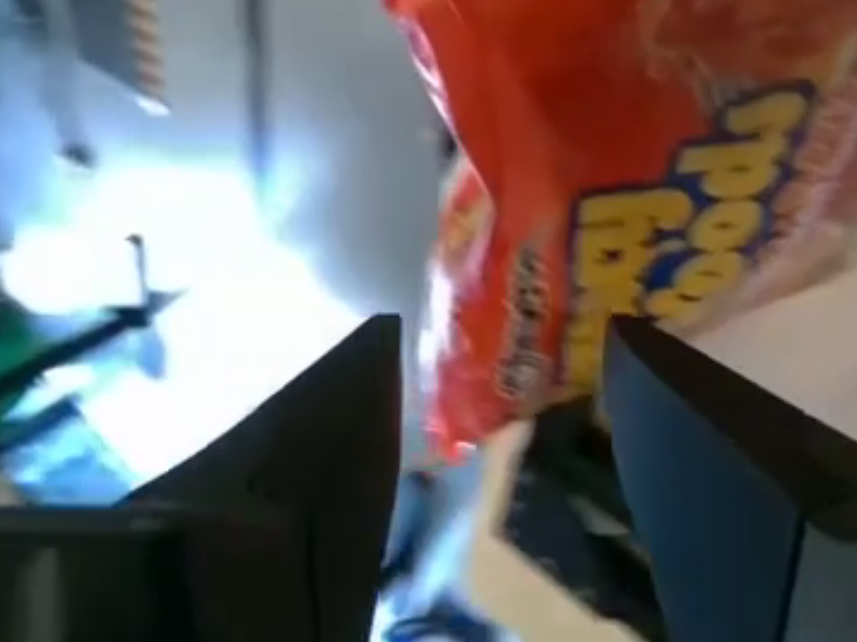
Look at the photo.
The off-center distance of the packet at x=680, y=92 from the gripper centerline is 0.023 m to the right.
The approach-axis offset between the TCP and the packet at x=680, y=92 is 0.012 m.
